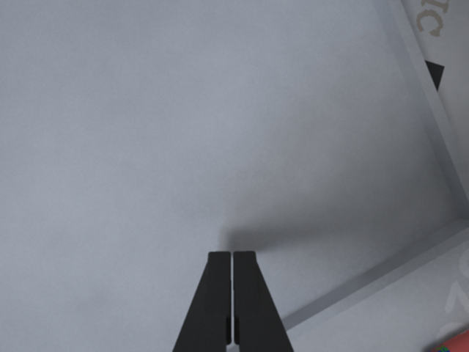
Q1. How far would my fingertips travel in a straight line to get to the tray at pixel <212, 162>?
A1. Around 4.0 cm to the tray at pixel <212, 162>.

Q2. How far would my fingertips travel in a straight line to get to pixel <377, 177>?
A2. Around 7.2 cm to pixel <377, 177>.

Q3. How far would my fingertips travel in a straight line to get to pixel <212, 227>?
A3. Around 1.8 cm to pixel <212, 227>.

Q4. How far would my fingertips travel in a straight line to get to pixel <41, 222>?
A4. Around 7.4 cm to pixel <41, 222>.

